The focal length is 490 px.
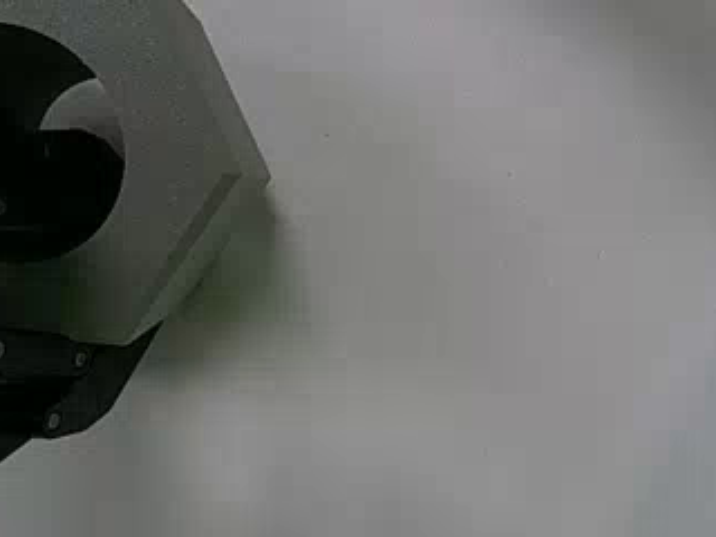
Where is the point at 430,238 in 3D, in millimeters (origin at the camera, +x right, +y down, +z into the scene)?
(27, -11, 184)

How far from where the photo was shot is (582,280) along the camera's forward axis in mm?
183

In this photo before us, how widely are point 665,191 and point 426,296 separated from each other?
106 mm

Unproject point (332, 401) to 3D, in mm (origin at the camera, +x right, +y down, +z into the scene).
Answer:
(-10, 50, 179)

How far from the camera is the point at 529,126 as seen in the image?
19.3 centimetres

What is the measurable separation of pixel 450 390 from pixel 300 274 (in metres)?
0.071

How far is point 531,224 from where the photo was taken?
18.6 centimetres

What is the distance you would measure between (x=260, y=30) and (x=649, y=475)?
22.7 centimetres

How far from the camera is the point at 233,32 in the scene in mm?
198

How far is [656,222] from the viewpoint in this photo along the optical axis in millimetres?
189

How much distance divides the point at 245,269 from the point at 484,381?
3.93 inches

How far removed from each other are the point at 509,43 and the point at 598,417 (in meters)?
0.152

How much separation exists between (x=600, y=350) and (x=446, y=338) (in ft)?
0.191

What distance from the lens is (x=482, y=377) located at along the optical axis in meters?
0.180

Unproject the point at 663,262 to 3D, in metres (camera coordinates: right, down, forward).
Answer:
(0.118, -0.002, 0.186)

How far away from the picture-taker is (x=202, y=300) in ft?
0.606

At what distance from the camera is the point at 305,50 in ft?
0.643

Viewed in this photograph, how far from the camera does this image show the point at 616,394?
0.179m
